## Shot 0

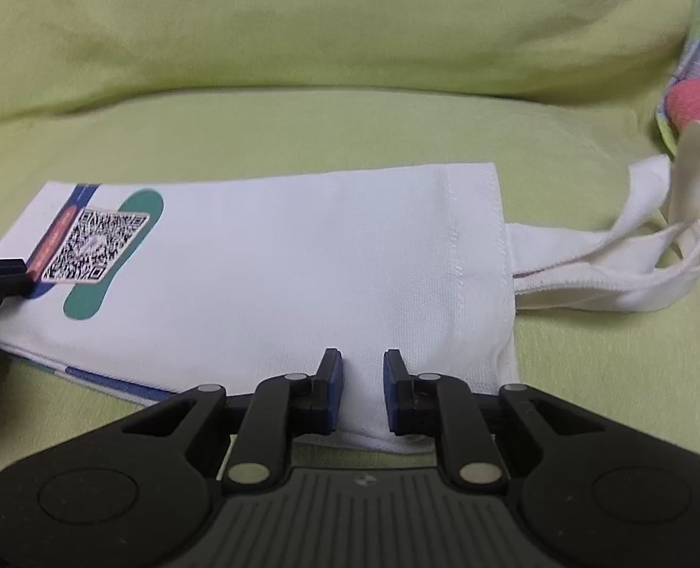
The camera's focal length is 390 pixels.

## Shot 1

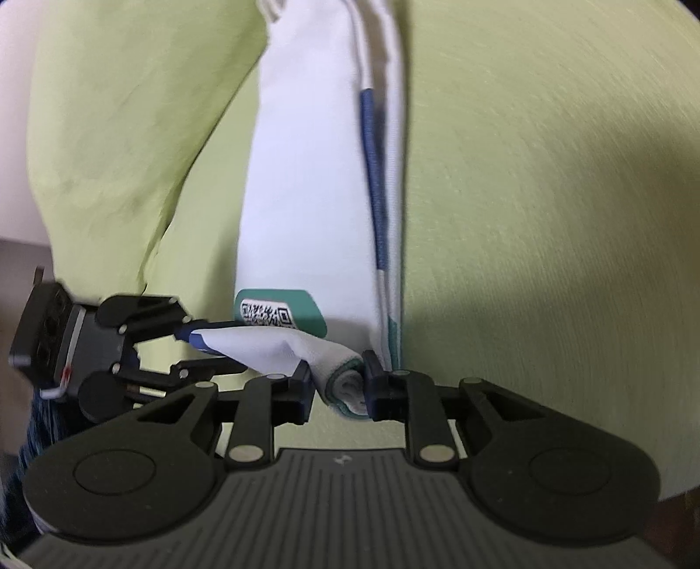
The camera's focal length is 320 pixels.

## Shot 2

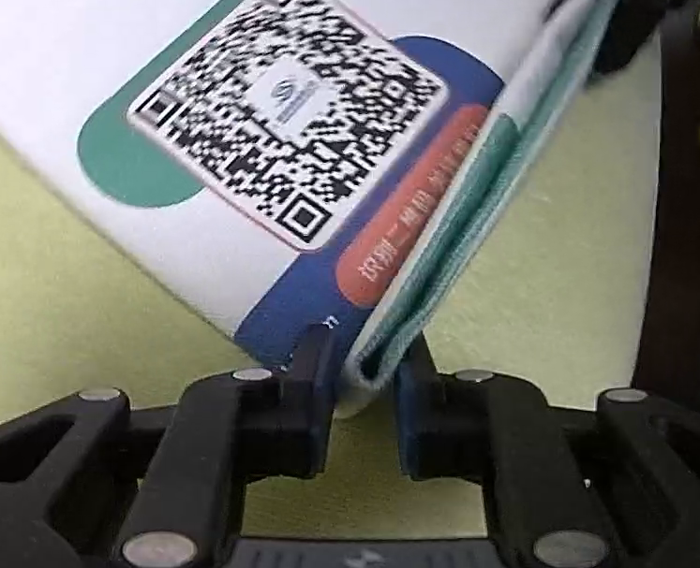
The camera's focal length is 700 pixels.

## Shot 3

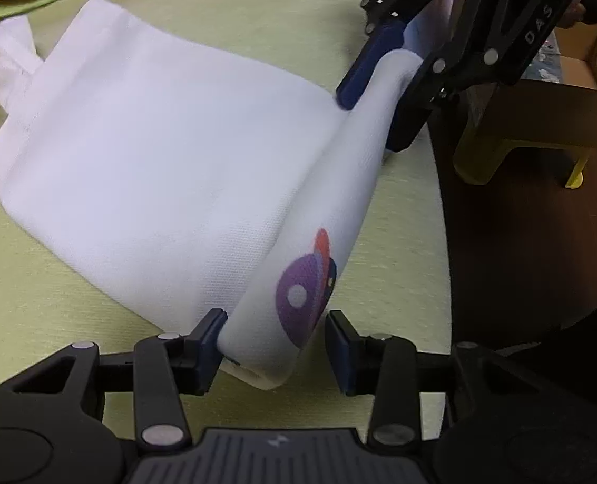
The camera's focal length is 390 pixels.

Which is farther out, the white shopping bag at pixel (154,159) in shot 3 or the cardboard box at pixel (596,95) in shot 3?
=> the cardboard box
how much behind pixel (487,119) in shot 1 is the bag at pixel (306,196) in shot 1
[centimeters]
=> 6.5cm
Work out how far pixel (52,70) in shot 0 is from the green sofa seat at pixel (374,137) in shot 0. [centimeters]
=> 59.5cm
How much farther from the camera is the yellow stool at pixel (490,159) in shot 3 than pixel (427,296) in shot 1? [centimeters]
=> 40.4cm
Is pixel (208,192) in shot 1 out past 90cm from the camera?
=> no
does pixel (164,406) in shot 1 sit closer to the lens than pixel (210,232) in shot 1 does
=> yes
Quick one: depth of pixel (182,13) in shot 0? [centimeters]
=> 41.2cm
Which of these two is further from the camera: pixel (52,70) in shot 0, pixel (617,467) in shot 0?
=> pixel (52,70) in shot 0
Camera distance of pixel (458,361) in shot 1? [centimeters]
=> 14.1cm
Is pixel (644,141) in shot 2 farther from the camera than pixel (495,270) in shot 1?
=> yes
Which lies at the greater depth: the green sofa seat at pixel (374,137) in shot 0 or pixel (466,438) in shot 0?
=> the green sofa seat at pixel (374,137) in shot 0
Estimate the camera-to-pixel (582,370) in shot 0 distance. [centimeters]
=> 16.6cm
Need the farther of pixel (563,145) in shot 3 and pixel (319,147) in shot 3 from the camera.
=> pixel (563,145) in shot 3
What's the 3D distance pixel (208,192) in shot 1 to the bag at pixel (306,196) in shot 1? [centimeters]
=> 32.6cm
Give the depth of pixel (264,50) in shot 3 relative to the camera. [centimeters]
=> 26.1cm
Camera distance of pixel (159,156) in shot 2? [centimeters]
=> 18.9cm
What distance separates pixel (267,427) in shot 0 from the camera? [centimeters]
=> 7.4cm
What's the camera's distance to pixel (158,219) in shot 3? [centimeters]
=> 18.7cm
